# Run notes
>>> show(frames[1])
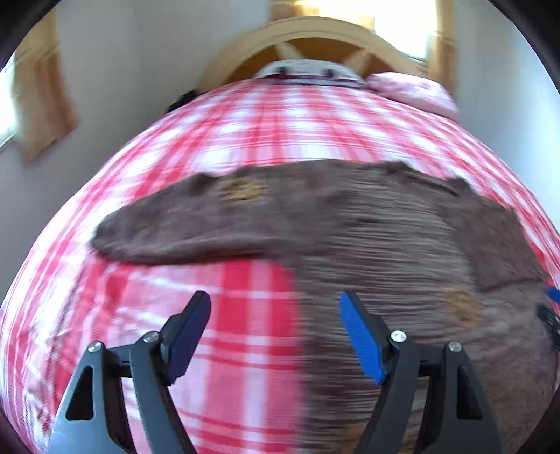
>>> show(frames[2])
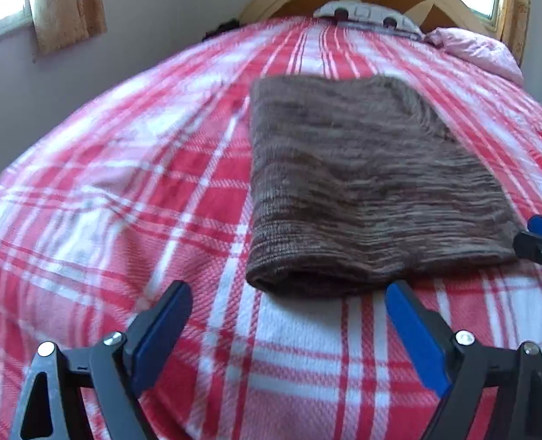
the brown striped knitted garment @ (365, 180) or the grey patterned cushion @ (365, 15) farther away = the grey patterned cushion
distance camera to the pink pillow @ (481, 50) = 855 millimetres
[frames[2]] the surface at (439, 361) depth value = 60 millimetres
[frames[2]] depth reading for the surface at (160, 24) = 1289 millimetres
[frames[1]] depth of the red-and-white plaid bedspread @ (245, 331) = 144 millimetres
